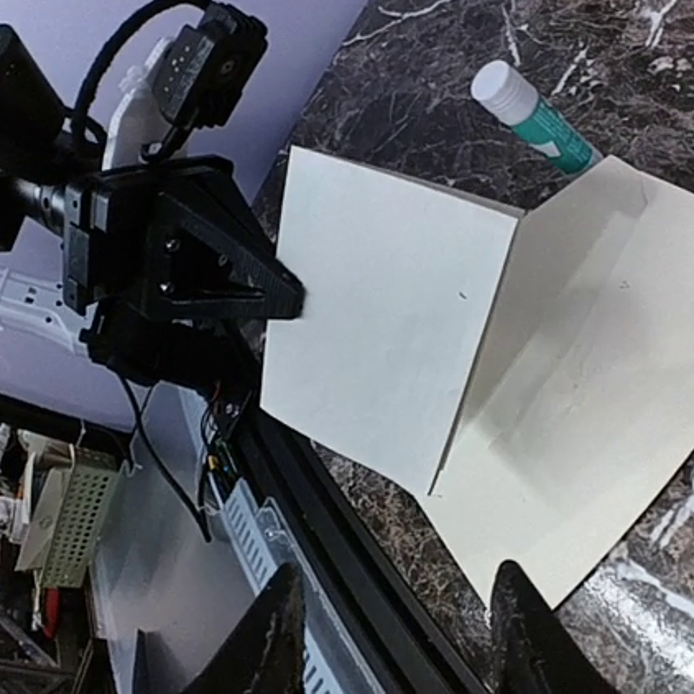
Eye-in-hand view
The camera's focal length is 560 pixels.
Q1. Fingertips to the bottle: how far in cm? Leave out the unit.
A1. 21.5

